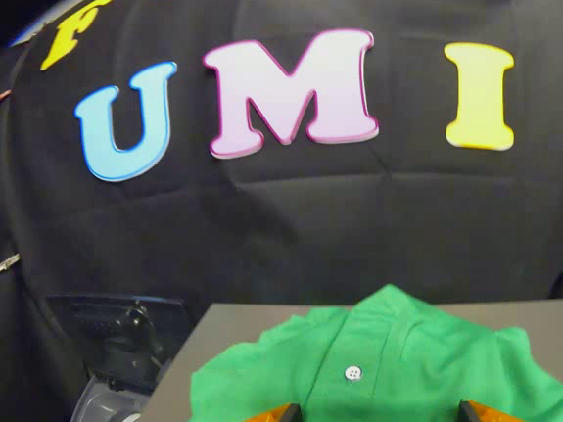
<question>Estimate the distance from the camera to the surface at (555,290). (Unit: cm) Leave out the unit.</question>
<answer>63.5</answer>
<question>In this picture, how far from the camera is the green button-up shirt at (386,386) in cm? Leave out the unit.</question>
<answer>16.5</answer>
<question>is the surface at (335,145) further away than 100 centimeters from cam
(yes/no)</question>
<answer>No</answer>
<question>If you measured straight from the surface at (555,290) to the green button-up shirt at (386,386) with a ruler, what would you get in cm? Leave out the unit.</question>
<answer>84.9</answer>
